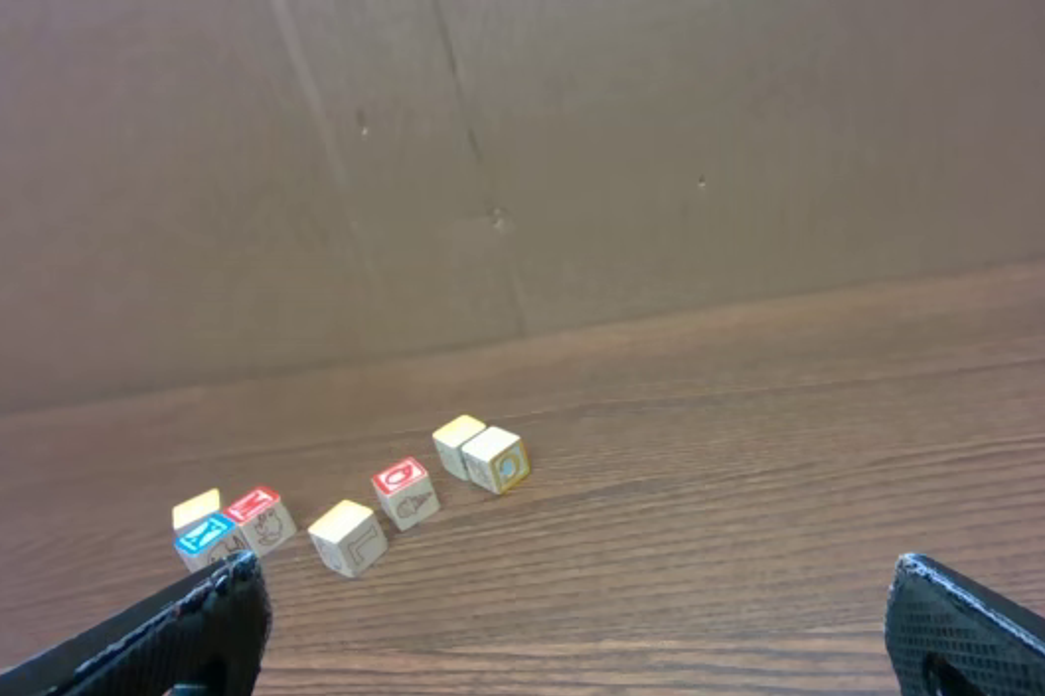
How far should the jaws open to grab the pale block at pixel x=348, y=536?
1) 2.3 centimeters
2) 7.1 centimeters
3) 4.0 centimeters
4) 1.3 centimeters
3) 4.0 centimeters
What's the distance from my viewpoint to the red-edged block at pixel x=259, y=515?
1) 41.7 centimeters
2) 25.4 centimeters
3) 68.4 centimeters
1) 41.7 centimeters
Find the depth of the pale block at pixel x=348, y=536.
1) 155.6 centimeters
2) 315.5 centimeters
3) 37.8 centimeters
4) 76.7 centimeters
3) 37.8 centimeters
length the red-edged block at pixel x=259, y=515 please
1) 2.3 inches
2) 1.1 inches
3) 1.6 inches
3) 1.6 inches
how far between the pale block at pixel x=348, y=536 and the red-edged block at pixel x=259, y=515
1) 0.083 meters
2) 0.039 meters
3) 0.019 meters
1) 0.083 meters
